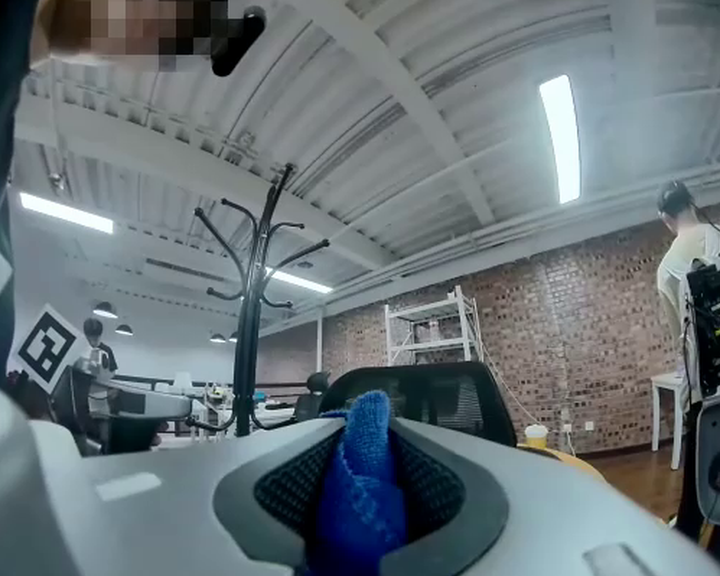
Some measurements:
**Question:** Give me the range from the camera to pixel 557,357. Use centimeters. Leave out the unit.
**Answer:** 177.5

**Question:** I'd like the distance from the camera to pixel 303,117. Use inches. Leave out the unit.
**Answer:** 59.5

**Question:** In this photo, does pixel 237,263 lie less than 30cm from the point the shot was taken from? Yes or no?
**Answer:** No.

